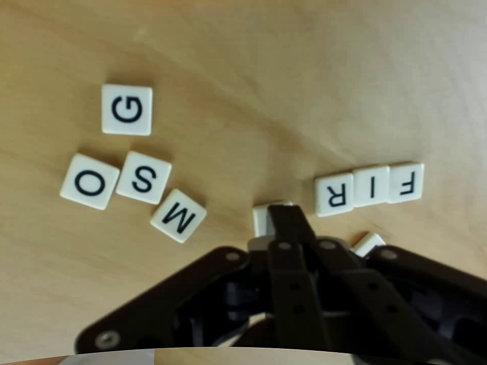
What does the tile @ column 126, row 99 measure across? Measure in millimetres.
19
